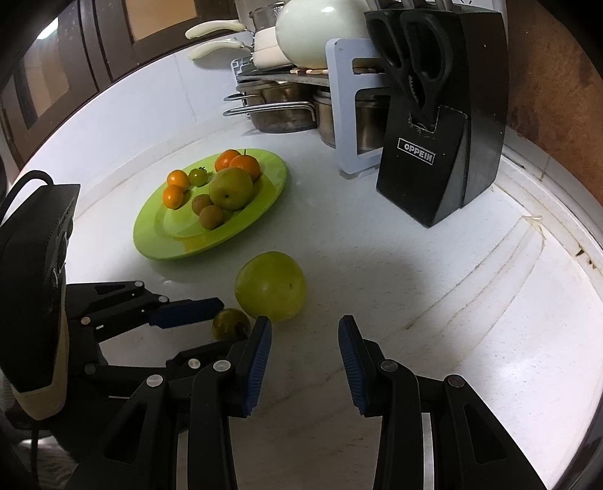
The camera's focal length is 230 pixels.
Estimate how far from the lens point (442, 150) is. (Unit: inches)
Somewhere near 5.9 inches.
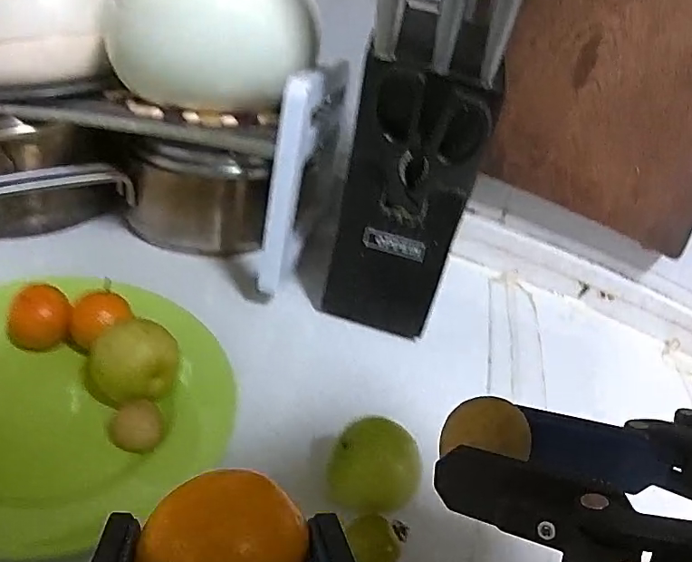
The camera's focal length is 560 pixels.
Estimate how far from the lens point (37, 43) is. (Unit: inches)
Somewhere near 14.3 inches.
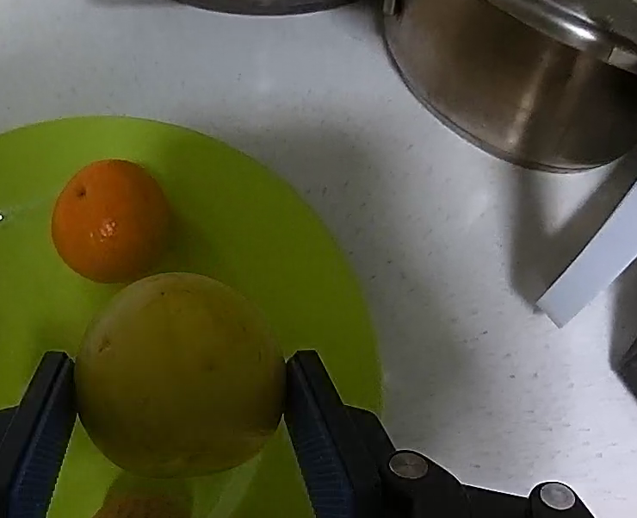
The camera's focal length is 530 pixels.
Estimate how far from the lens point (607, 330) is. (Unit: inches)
Somewhere near 7.8 inches.
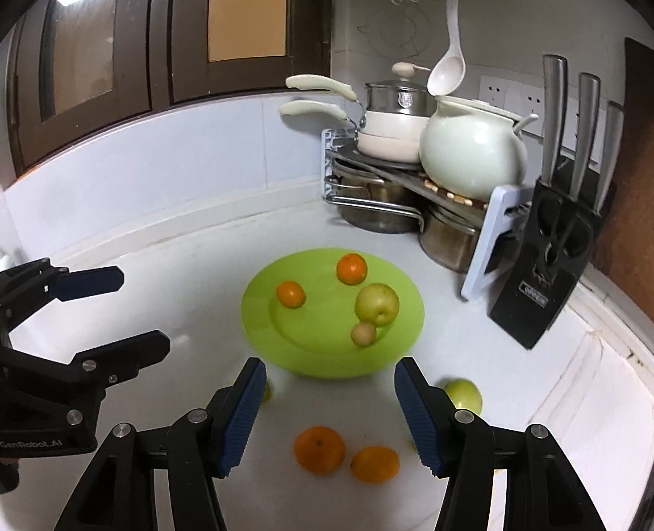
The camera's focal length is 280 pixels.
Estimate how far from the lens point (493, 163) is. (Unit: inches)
Somewhere near 10.4 inches.
